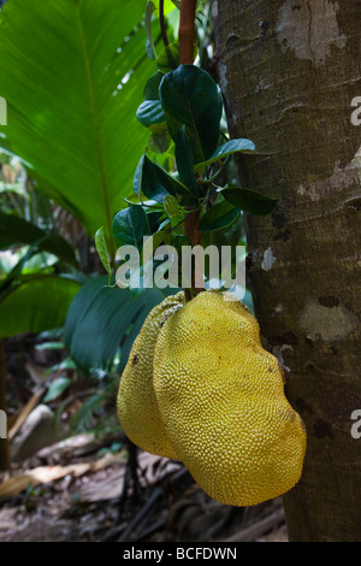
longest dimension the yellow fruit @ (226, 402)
0.36 meters.
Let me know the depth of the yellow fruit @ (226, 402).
1.26 meters.
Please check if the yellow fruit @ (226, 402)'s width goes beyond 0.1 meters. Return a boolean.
True
